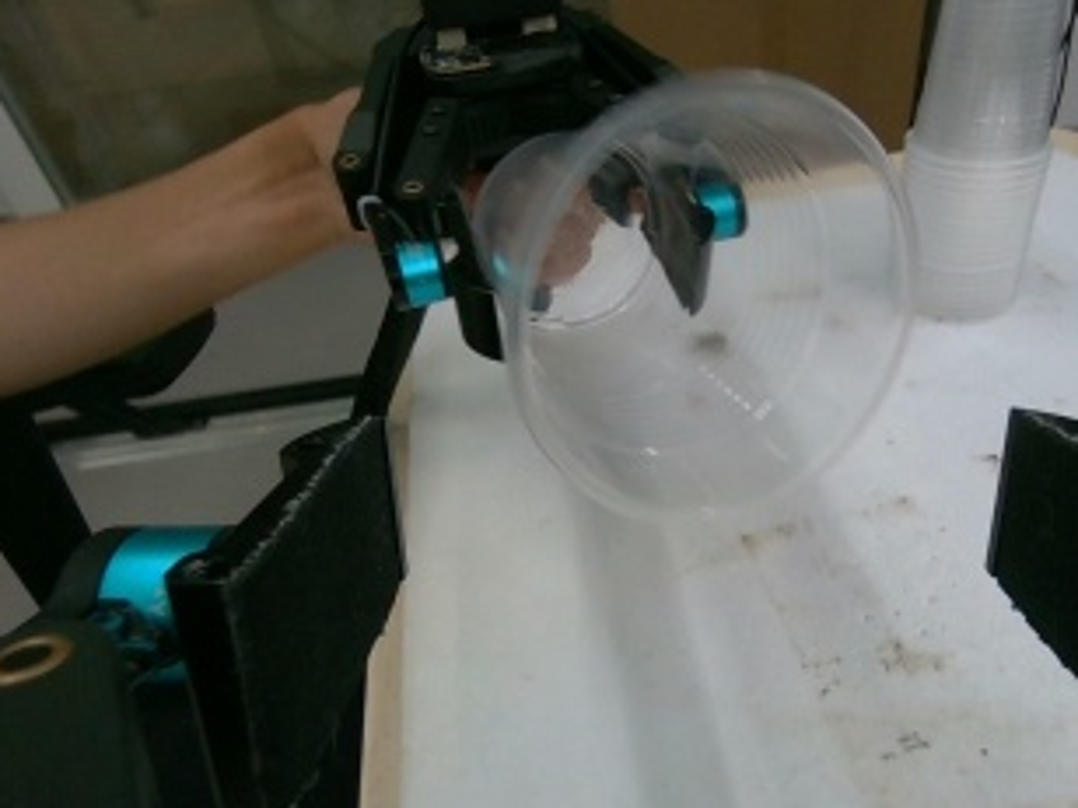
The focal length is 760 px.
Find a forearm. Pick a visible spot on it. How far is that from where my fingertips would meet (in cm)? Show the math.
Where the fingertips would meet: pixel (675, 463), depth ~ 11.2 cm
Forearm: pixel (15, 302), depth ~ 34.9 cm
Forward = object depth - fingertip depth = 34.9 - 11.2 = 23.7 cm
Right of the fingertips ~ -28.6 cm
Down from the fingertips ~ -6.0 cm
Straight-line distance = sqrt(forward**2 + right**2 + down**2) = sqrt(23.7**2 + (-28.6)**2 + (-6.0)**2) = 37.6 cm
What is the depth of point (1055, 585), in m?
0.083
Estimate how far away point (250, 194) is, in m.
0.337
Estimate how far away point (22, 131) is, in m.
2.087
